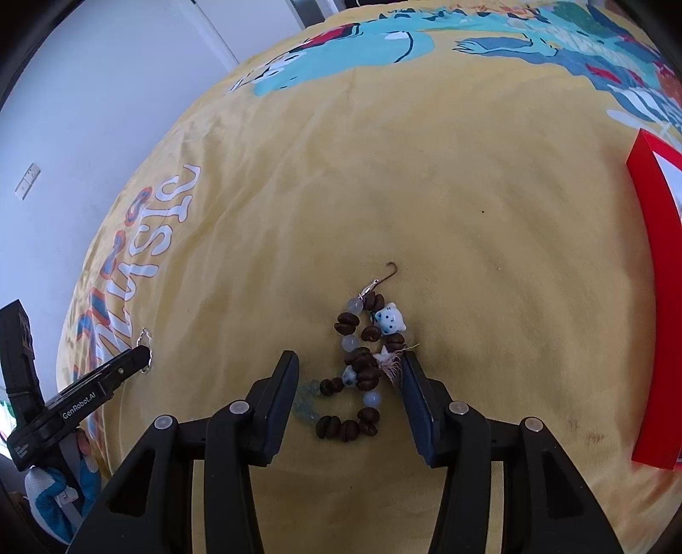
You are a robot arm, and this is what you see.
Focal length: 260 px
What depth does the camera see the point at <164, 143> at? 45.7 cm
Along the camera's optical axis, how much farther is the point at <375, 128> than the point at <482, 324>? 7.6 cm
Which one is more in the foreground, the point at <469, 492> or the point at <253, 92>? The point at <469, 492>
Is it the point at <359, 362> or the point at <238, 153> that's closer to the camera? The point at <359, 362>
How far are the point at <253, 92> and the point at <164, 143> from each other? 31.5 cm
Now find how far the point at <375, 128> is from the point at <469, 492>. 22.1 cm
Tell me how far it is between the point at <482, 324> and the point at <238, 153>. 28.7 cm
